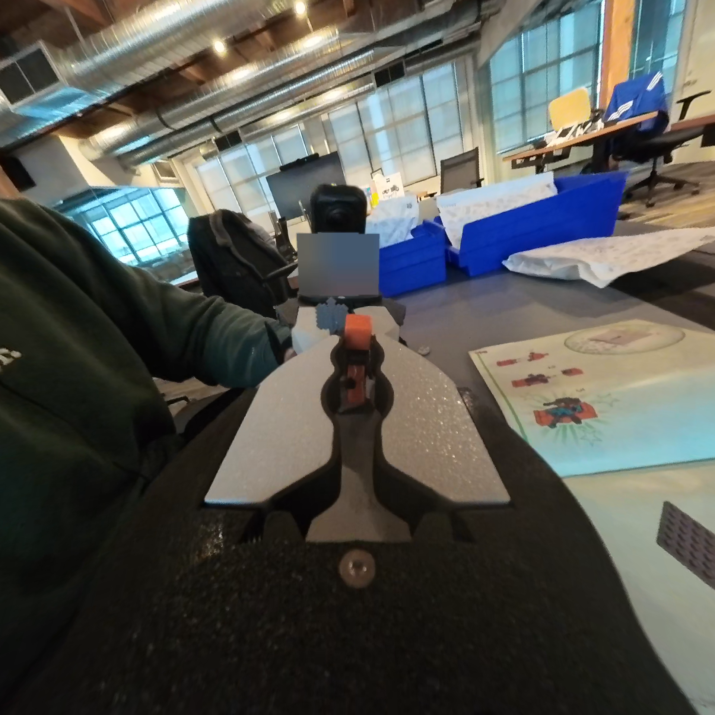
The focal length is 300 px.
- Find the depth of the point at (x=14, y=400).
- 226 mm
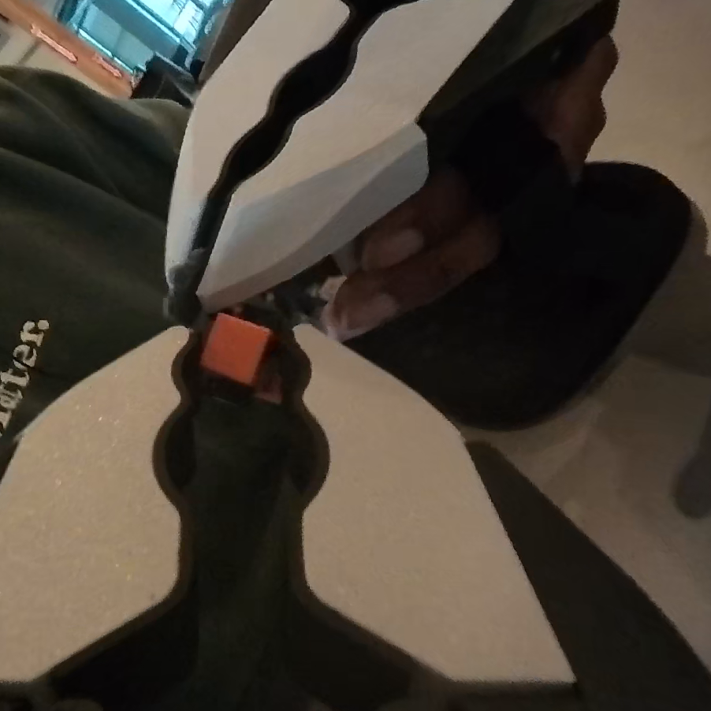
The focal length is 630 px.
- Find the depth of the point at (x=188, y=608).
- 70 mm
